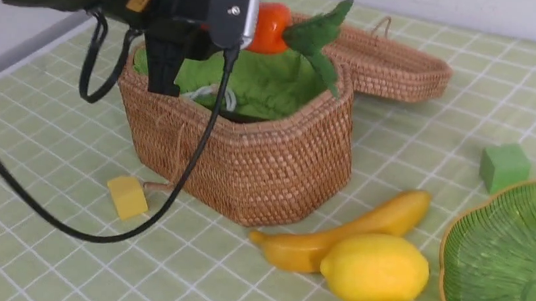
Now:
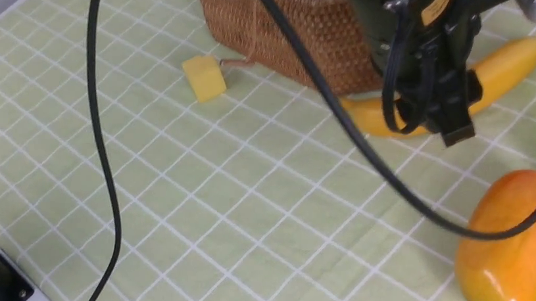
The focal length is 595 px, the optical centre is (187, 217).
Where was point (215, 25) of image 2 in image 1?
[141, 148]
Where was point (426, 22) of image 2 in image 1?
moved
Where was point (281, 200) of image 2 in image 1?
out of view
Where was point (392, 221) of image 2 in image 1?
out of view
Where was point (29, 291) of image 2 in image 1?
out of view
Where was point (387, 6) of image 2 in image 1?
moved
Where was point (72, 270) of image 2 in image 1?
out of view
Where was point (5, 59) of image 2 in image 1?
out of view
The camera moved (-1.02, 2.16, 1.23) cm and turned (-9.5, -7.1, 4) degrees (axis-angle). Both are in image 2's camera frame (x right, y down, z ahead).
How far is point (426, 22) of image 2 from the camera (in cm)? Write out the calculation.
Match in image 1: it moved, so can't triangulate
Estimated depth ≈ 34.5 cm
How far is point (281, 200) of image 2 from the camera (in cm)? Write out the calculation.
Match in image 1: out of view, so can't triangulate
Estimated depth ≈ 55.6 cm
